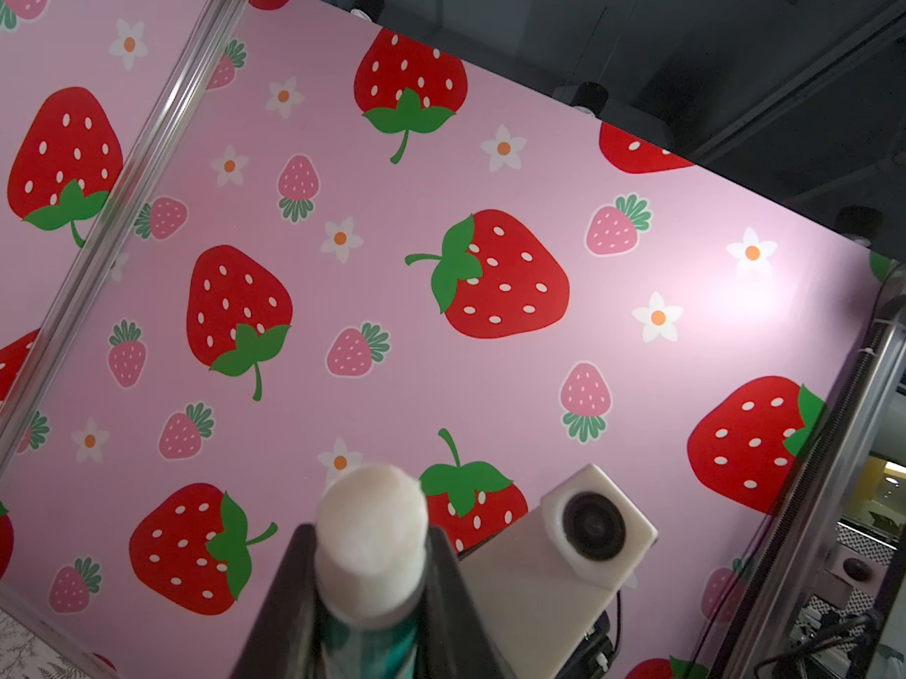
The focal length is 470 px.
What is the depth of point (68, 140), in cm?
61.3
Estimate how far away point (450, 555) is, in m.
0.082
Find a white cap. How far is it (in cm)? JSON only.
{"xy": [372, 508], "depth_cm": 7.1}
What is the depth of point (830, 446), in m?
0.560
